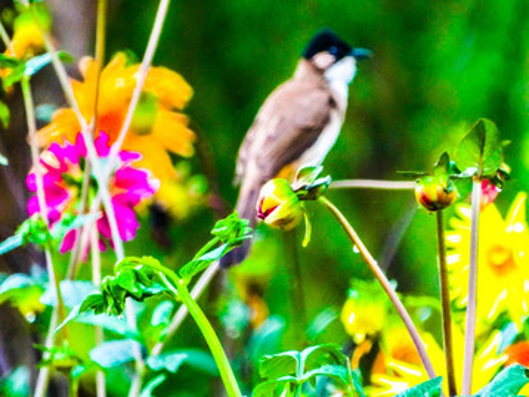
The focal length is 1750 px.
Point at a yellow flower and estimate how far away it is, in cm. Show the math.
Pixel: (149, 112)
Edges: (74, 95), (192, 133)
Span in pixels = √((192 − 74)² + (133 − 95)²) = 124 px
True span ≈ 9.3 cm
Depth = focal length × true span ÷ span in pixels = 1750 × 9.3 ÷ 124 = 131.3 cm
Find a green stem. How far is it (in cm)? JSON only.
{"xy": [151, 39], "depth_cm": 113.0}
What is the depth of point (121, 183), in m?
1.198
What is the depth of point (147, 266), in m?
0.991
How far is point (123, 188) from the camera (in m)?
1.201
